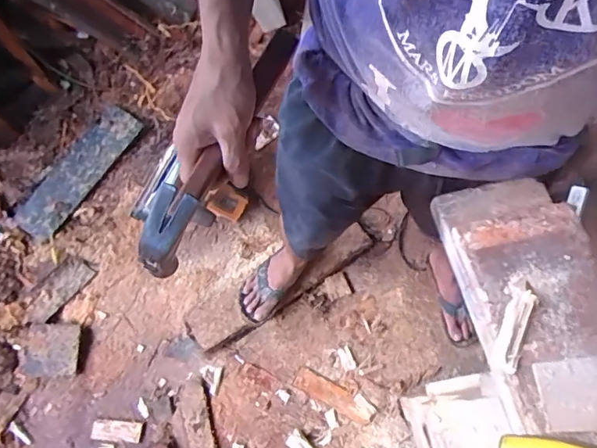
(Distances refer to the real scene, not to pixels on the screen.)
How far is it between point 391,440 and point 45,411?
2.789 feet

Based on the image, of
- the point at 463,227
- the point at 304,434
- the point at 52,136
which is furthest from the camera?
the point at 52,136

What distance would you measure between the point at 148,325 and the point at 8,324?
1.154 feet

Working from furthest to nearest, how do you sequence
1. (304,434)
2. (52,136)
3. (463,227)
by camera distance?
(52,136) > (304,434) > (463,227)

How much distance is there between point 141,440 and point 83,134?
2.659 ft

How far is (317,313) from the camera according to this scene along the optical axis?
1.22 m

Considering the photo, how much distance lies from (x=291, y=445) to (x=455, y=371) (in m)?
0.45

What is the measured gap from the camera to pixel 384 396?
1127 millimetres

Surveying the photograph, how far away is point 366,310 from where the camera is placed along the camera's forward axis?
1.23 m

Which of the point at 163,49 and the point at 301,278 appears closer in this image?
the point at 301,278

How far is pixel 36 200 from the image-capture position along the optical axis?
1242 millimetres

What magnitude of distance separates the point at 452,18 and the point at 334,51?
7.18 inches

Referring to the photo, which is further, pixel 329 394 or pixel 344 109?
pixel 329 394

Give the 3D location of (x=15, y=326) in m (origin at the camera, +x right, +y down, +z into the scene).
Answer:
(-0.721, 0.261, 1.199)

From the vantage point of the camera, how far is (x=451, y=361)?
119.7 cm

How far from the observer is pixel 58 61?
1.34 m

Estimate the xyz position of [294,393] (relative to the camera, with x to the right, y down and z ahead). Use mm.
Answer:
(-8, 415, 1139)

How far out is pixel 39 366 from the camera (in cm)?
117.3

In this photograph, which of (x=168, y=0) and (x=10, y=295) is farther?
(x=168, y=0)

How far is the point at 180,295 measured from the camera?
1.22 m

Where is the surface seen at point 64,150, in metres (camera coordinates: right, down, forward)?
(-0.632, -0.199, 1.268)

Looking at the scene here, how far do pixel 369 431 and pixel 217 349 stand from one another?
0.42 metres

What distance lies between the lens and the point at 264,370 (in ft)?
3.81
